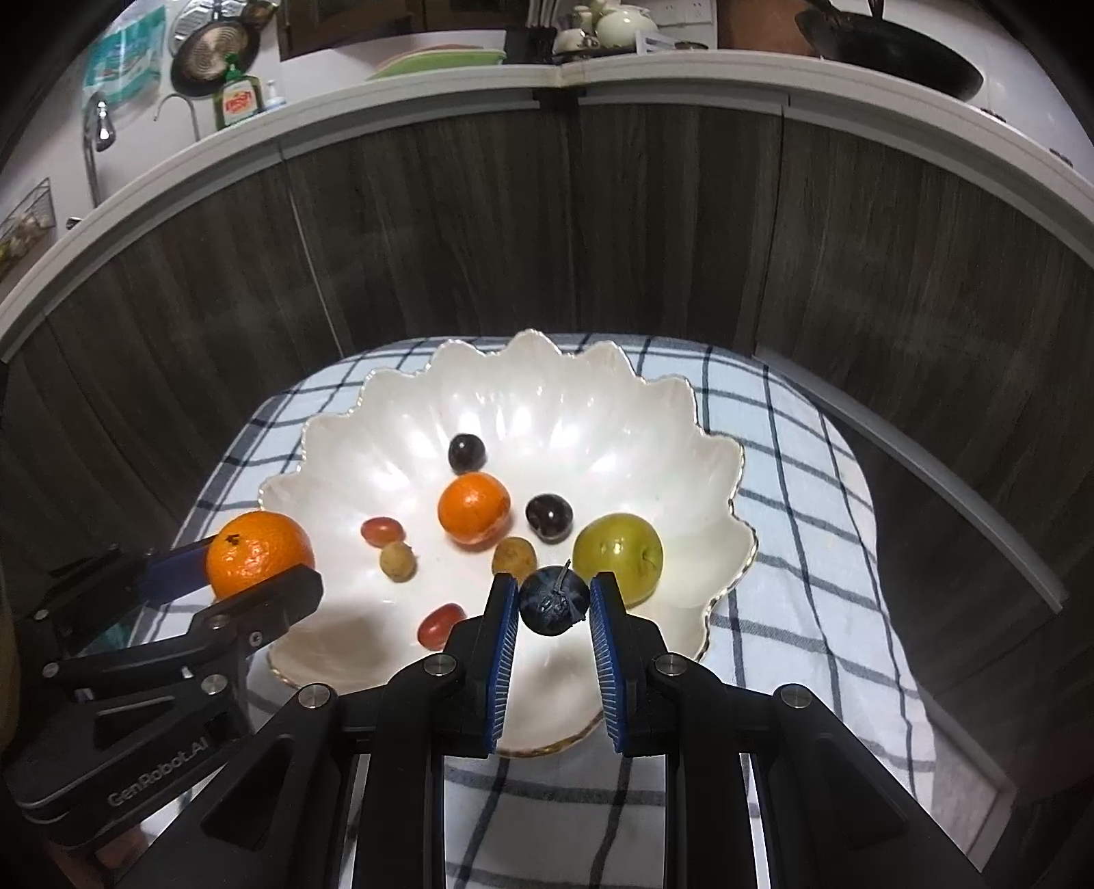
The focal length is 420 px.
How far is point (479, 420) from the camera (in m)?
0.318
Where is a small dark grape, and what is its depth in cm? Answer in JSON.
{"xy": [554, 600], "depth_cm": 11.5}
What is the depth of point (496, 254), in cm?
62.0
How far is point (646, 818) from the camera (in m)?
0.146
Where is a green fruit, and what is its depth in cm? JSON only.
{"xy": [617, 558], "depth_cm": 19.9}
